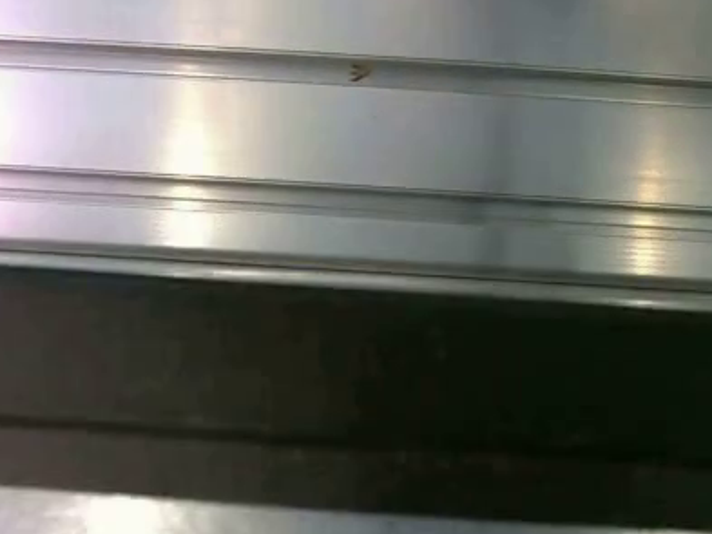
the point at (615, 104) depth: 22.2 centimetres
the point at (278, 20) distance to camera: 22.2 centimetres
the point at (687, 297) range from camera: 22.1 centimetres
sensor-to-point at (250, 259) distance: 22.4 centimetres
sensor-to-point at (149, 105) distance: 22.4 centimetres
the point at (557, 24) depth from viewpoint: 22.1 centimetres
